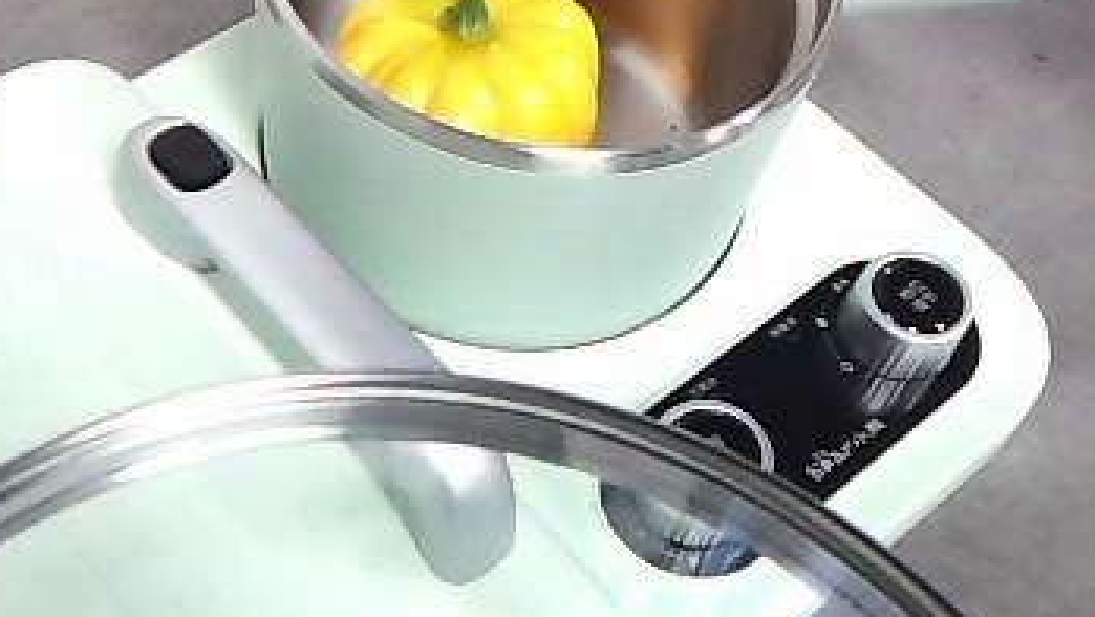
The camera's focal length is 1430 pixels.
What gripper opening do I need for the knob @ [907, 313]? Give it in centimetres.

Around 3.4 cm, I'd say.

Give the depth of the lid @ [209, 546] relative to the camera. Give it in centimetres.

It's about 33.9 cm away.

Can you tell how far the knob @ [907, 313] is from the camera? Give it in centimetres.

Roughly 40.8 cm.

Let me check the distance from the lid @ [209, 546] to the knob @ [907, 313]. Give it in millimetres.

Around 211 mm.

